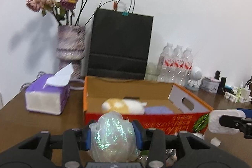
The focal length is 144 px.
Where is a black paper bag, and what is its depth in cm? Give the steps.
Location: (119, 50)
Opposite edges: (90, 40), (149, 49)
Size in pixels = sqrt((149 - 90)^2 + (49 - 40)^2) = 60 px
Physical size ≈ 25.5 cm
Depth = focal length * physical size / size in pixels = 144 * 25.5 / 60 = 61.2 cm
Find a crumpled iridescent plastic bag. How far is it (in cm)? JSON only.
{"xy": [113, 139], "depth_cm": 11.5}
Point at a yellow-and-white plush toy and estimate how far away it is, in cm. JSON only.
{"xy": [123, 105], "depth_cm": 32.6}
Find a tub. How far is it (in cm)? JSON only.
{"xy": [214, 121], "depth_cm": 19.9}
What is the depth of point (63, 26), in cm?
52.6
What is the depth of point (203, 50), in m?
0.735
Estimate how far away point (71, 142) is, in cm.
8.1
